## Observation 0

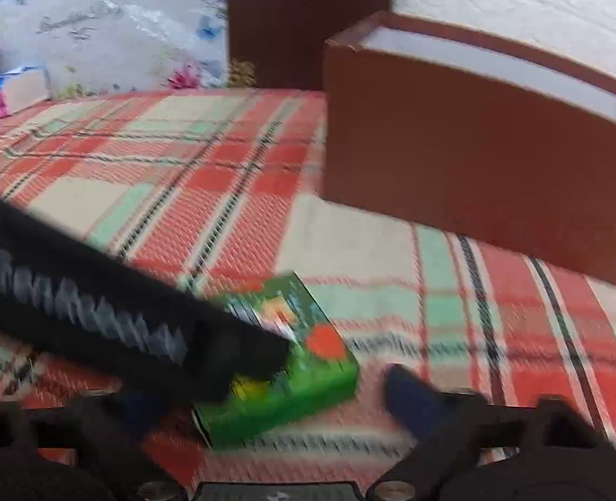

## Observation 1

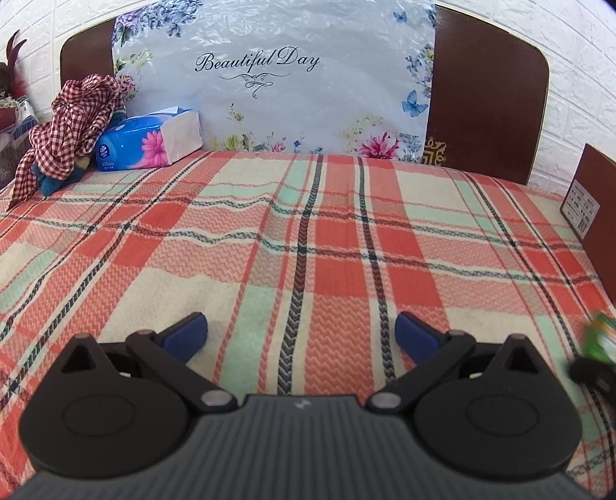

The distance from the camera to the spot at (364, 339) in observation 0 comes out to 169 millimetres.
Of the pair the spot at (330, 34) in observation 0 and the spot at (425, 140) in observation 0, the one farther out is the spot at (330, 34) in observation 0.
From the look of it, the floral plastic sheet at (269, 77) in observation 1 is 328 millimetres from the camera.
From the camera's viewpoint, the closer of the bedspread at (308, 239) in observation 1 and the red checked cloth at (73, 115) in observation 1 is the bedspread.
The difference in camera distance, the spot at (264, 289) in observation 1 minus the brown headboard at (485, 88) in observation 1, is -130 millimetres.
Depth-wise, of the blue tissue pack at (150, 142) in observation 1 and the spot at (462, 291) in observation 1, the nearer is the spot at (462, 291) in observation 1.
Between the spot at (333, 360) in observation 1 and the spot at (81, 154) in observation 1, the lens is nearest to the spot at (333, 360) in observation 1.
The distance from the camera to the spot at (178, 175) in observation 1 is 290 millimetres.
